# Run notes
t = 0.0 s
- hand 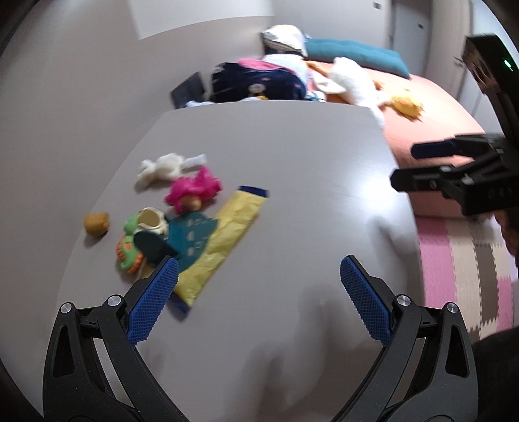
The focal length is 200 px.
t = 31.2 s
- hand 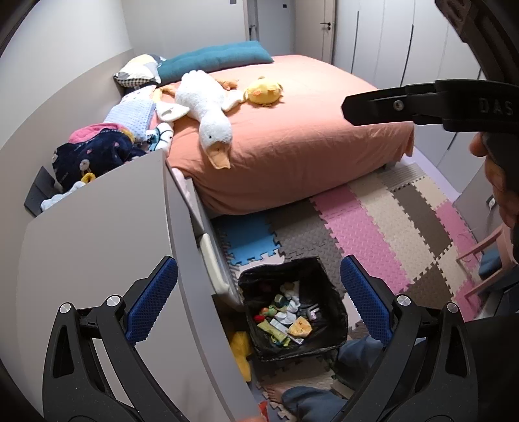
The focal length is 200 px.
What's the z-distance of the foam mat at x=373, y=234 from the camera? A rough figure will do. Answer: 100 centimetres
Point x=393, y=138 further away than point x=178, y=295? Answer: yes
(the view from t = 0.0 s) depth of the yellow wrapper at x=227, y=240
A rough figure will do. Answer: 19 centimetres
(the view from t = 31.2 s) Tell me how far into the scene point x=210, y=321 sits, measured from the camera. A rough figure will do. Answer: 25 centimetres
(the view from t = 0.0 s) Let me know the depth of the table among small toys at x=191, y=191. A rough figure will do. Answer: 21 centimetres
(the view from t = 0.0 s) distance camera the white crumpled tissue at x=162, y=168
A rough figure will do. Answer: 26 centimetres
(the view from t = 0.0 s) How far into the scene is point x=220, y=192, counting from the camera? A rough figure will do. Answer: 25 centimetres
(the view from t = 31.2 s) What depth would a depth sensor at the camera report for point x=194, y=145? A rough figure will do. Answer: 77 centimetres
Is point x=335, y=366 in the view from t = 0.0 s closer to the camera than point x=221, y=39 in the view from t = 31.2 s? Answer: yes
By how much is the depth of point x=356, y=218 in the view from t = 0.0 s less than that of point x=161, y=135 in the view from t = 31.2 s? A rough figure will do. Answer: 54 centimetres
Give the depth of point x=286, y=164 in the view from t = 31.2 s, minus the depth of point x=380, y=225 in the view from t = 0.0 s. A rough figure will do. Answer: 68 centimetres
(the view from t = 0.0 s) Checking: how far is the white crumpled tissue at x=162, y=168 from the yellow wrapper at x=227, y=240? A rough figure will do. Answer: 15 centimetres
